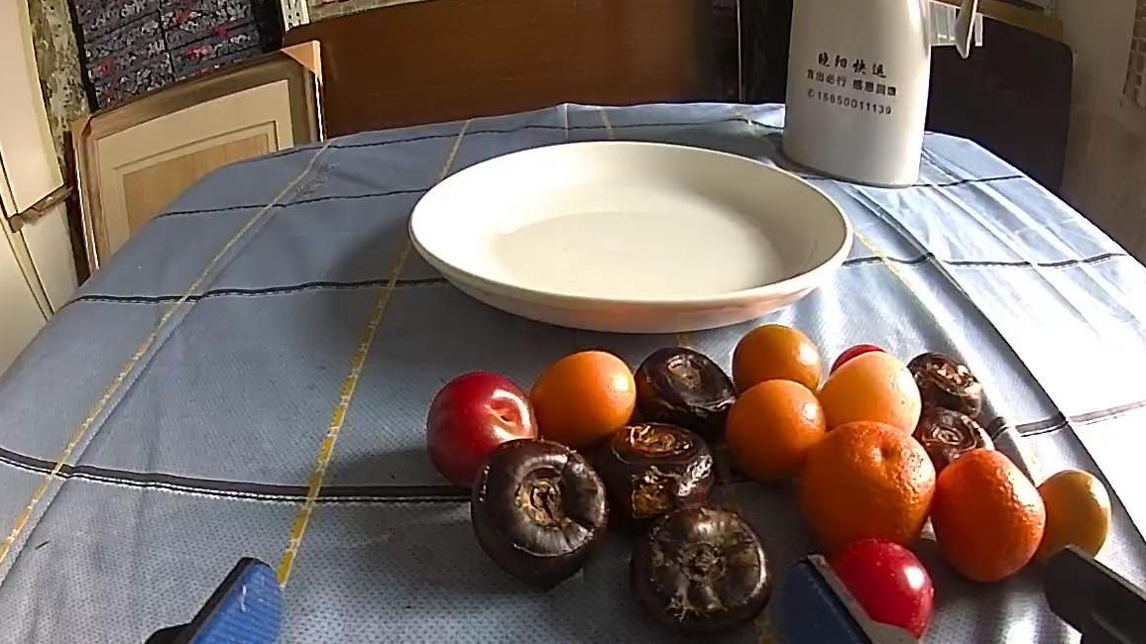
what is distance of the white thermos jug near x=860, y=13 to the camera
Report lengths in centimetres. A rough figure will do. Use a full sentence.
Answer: The z-distance from the camera to the white thermos jug near x=860, y=13 is 38 cm.
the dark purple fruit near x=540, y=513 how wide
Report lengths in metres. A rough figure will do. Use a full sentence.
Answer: In reality, the dark purple fruit near x=540, y=513 is 0.04 m wide.
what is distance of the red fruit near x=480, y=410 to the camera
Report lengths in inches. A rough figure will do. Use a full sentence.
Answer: From the lens, the red fruit near x=480, y=410 is about 8 in away.
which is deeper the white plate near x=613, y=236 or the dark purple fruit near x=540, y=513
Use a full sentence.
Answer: Looking at the white plate near x=613, y=236 and the dark purple fruit near x=540, y=513, the one further back is the white plate.
